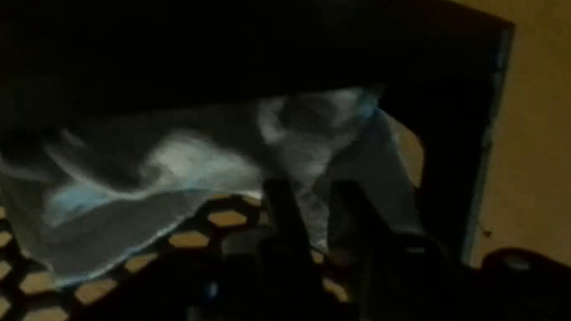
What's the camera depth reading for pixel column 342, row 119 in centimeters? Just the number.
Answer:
16.7
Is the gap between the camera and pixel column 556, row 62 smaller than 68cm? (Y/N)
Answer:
Y.
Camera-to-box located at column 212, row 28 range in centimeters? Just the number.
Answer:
13.7
